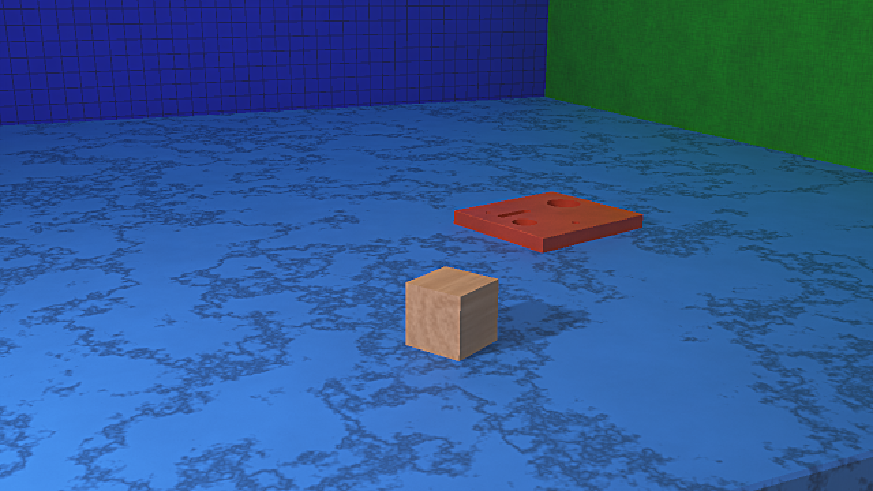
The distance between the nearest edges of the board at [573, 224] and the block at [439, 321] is 0.17 m.
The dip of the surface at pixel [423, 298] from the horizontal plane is 90°.
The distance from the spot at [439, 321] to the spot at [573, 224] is 0.27 m.
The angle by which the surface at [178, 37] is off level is 90°.
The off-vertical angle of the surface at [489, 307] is 0°.
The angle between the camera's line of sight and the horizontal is 17°.
